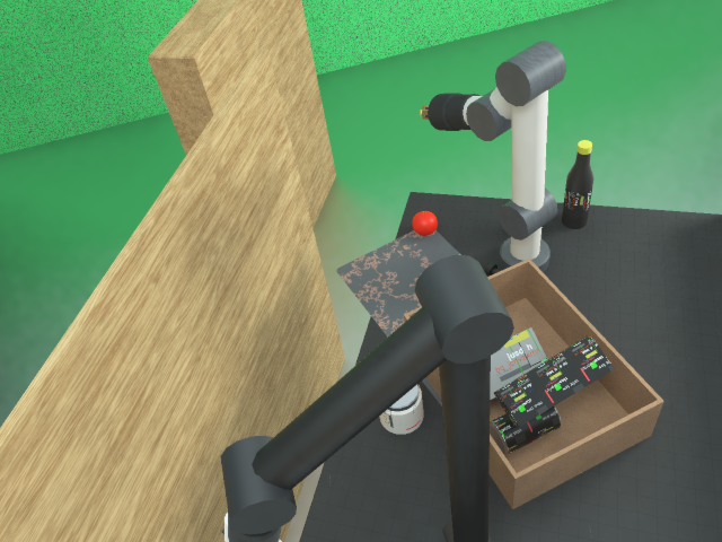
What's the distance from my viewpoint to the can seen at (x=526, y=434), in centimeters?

120

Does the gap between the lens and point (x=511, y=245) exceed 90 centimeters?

yes

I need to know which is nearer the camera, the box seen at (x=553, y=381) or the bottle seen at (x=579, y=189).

box

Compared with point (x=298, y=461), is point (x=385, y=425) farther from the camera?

yes

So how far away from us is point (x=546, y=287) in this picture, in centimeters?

137

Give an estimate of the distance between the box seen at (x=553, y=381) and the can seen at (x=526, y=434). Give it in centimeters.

12

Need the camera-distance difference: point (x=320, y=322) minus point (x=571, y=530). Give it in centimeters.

105

